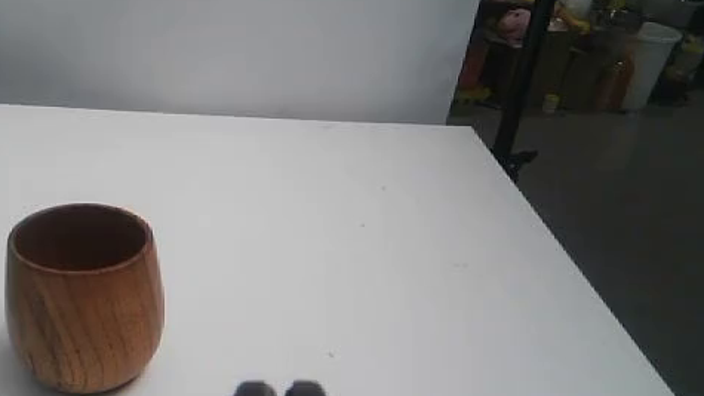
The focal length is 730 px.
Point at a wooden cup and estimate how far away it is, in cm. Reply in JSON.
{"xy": [83, 276], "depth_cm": 32.1}
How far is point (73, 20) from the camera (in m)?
0.671
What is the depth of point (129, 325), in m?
0.342
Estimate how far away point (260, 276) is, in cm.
47.3
